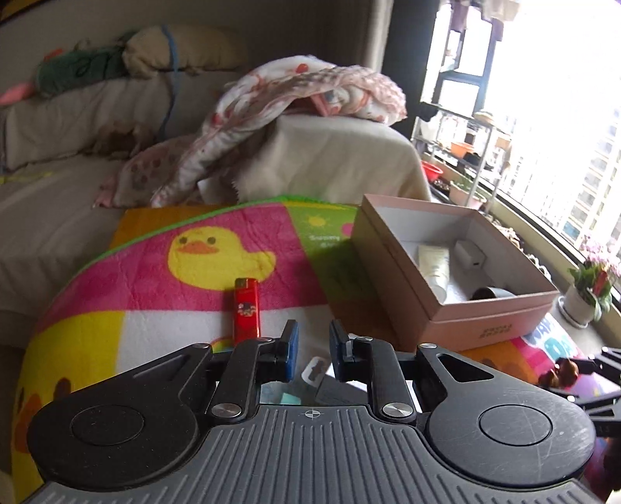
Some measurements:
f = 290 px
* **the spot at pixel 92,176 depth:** 59cm.
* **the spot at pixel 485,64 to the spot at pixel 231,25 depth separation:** 106cm.
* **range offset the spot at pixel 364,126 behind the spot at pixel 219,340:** 24cm.
